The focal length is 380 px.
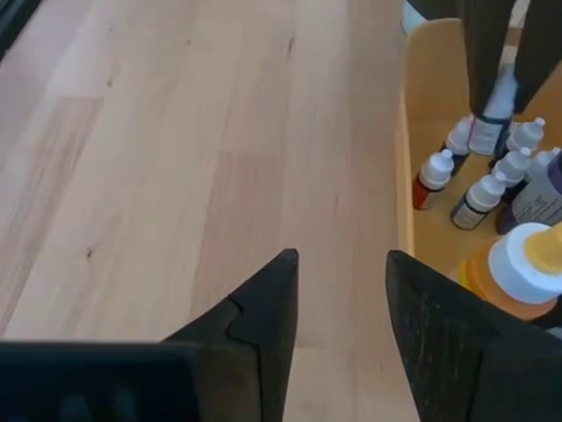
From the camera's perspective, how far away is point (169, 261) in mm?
228

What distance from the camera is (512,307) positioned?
12.9cm

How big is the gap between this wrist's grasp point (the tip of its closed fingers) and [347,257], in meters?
0.124

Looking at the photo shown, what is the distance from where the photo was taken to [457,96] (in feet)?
0.842

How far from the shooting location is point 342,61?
12.77 inches

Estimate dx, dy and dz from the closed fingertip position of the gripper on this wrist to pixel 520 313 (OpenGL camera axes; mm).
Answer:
(67, -18, -22)

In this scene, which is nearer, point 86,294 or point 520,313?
point 520,313

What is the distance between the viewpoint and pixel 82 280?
0.221 m

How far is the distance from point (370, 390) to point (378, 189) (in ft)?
0.416

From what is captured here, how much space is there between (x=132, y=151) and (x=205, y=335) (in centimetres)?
23.5

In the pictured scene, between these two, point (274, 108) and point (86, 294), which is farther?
point (274, 108)

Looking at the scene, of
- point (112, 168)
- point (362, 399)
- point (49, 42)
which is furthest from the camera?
point (49, 42)

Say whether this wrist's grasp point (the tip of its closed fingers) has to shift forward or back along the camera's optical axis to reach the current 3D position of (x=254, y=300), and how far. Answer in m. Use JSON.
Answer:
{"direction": "back", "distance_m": 0.034}

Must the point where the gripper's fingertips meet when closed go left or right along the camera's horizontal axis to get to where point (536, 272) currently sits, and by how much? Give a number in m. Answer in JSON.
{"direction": "right", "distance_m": 0.068}

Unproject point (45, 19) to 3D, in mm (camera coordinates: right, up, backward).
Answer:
(-207, 168, -348)

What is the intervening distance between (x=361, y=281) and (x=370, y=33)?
244 millimetres

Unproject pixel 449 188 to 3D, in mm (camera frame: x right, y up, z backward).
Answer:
(116, 16, -252)

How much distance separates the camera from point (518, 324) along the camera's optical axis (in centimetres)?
6.4

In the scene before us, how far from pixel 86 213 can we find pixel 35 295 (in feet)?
0.177

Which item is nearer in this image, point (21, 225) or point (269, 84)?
point (21, 225)

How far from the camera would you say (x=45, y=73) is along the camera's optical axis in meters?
0.311

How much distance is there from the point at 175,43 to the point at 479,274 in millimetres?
306

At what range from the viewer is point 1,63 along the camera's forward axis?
1.036 feet

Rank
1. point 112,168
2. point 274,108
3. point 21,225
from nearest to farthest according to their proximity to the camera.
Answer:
point 21,225 → point 112,168 → point 274,108

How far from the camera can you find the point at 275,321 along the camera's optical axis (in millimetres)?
67

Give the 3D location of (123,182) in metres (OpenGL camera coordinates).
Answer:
(-0.103, 0.019, -0.257)

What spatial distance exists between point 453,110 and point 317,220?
0.428ft
